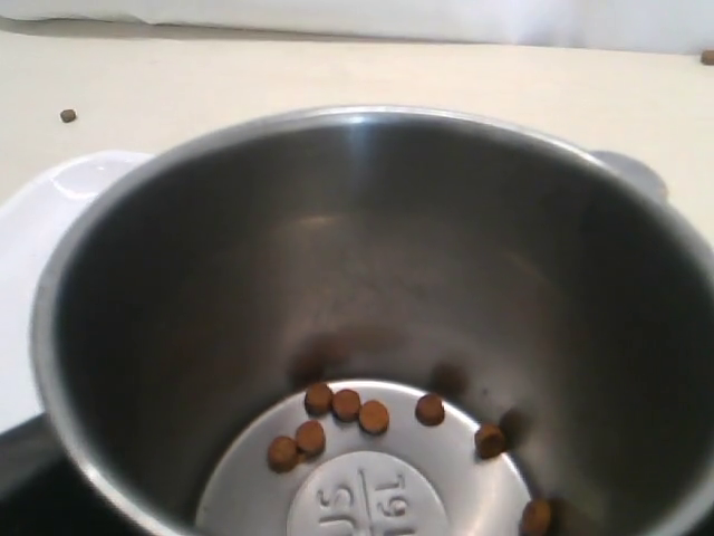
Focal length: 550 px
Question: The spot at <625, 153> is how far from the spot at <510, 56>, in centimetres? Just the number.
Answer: 9.7

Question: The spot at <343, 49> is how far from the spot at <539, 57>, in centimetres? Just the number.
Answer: 11.0

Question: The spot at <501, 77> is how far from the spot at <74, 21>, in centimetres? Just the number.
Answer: 31.1

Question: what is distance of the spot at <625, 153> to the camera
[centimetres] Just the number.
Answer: 22.9

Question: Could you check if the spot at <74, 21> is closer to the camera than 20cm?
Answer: nope

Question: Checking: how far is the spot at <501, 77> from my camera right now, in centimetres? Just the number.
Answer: 28.1

